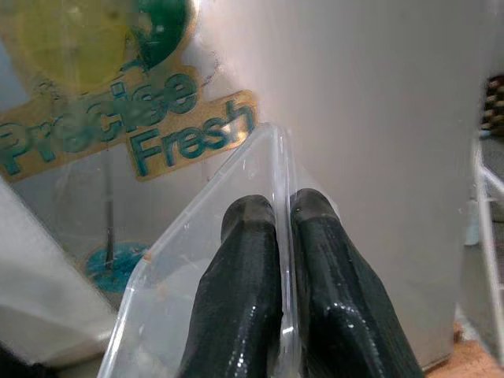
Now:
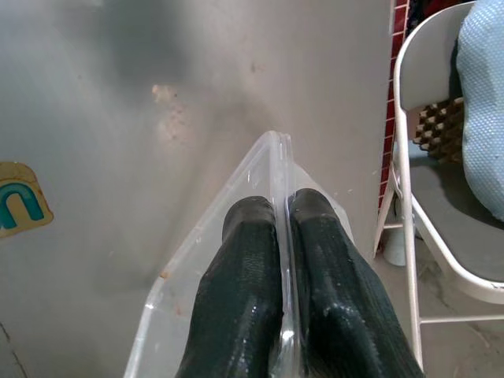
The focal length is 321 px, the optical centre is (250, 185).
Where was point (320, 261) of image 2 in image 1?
on the gripper
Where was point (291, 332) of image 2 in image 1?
moved
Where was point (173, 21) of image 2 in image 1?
out of view
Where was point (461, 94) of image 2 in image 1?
out of view
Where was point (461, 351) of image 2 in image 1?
out of view
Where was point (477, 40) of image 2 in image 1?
out of view
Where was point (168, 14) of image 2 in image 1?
out of view
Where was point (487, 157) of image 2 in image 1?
out of view
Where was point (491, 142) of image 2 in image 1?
out of view
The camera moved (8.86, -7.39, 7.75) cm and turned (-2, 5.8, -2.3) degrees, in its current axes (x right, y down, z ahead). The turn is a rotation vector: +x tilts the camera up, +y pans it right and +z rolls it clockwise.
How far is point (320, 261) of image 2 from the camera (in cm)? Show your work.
In image 1: it moves with the camera, so can't triangulate
Estimated depth ~ 6.3 cm
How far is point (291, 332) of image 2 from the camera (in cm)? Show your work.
In image 1: it moved, so can't triangulate
Estimated depth ~ 6.5 cm
